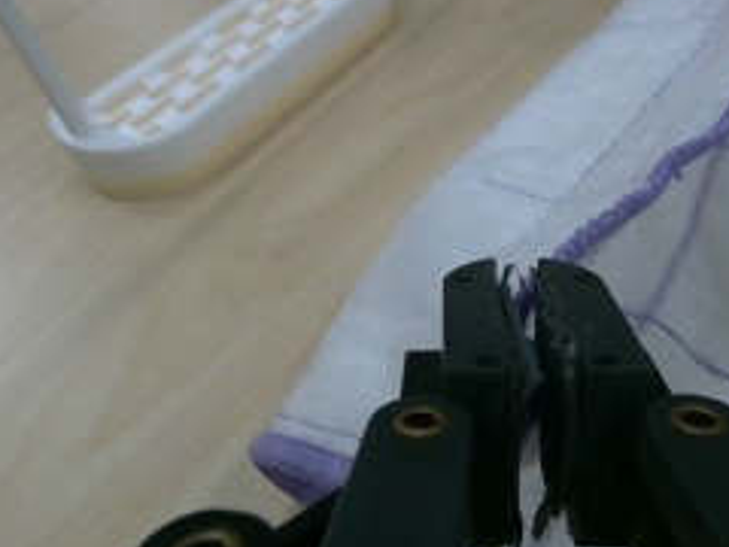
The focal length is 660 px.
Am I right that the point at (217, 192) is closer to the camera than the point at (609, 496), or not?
no

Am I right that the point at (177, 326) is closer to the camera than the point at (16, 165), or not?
yes

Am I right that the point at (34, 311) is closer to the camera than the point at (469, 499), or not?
no

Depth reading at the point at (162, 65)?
I'd say 0.295 metres.

